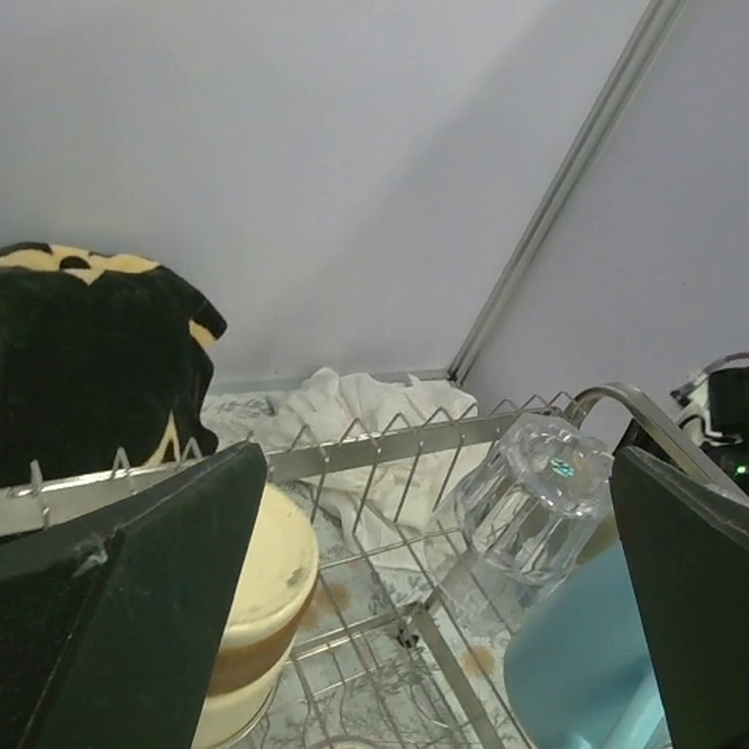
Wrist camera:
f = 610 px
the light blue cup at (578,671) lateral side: Right
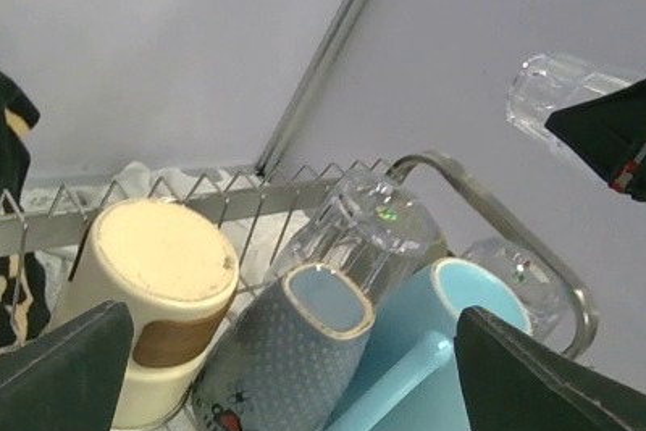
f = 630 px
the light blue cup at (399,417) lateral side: Right
